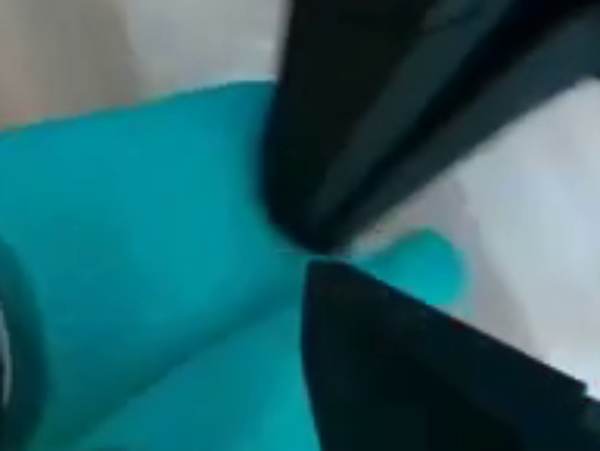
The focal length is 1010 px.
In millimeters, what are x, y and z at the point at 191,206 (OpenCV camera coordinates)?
(-14, -2, 132)

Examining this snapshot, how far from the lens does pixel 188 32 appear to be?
203 mm

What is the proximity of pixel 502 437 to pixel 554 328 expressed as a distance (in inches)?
7.18

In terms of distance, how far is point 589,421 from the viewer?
0.246 ft

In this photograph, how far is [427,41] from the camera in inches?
5.85

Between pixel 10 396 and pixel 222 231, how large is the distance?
0.139 ft

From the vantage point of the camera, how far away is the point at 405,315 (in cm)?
9.2

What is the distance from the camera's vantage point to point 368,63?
0.147 m

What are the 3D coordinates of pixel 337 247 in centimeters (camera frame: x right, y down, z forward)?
(0.4, 0.3, 14.8)

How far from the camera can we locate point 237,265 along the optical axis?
13.6 cm

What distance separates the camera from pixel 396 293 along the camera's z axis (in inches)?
3.83

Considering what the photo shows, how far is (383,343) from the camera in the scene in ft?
0.285

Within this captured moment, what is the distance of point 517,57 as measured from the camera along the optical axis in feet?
0.518

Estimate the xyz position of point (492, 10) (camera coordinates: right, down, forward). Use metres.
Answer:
(0.027, -0.032, 0.156)
